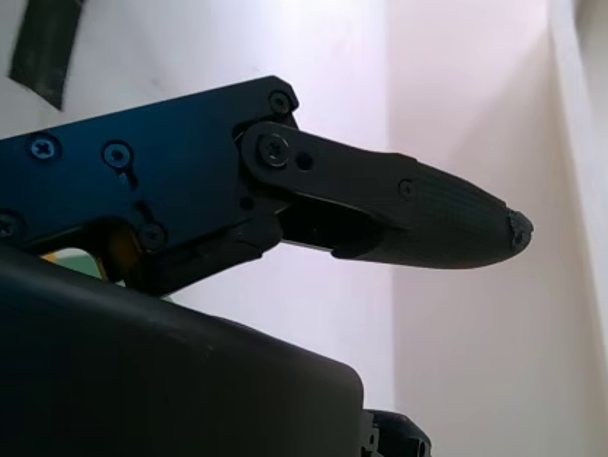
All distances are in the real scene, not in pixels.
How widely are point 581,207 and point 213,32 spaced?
0.478 m

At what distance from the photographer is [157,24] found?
338mm

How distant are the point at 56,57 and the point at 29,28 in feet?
0.053

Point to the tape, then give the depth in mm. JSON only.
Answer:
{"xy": [51, 16], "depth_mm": 262}

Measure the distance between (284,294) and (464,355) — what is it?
35.0 centimetres

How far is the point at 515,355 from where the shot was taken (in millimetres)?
696

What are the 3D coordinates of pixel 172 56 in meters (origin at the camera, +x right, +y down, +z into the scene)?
(-0.080, -0.105, 0.349)

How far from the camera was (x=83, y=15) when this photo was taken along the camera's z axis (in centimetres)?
28.1

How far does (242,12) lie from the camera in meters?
0.442

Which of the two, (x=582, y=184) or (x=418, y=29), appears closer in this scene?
(x=582, y=184)

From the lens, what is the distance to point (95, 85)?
0.929 ft

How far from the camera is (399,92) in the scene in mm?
880

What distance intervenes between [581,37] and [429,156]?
11.78 inches

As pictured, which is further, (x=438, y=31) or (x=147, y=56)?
(x=438, y=31)

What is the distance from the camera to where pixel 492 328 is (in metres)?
0.712

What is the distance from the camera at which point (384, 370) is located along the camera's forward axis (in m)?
0.687

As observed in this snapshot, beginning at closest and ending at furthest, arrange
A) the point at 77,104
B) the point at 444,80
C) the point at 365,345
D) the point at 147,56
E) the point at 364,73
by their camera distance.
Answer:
the point at 77,104
the point at 147,56
the point at 365,345
the point at 364,73
the point at 444,80

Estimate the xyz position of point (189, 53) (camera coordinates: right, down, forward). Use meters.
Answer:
(-0.073, -0.112, 0.367)
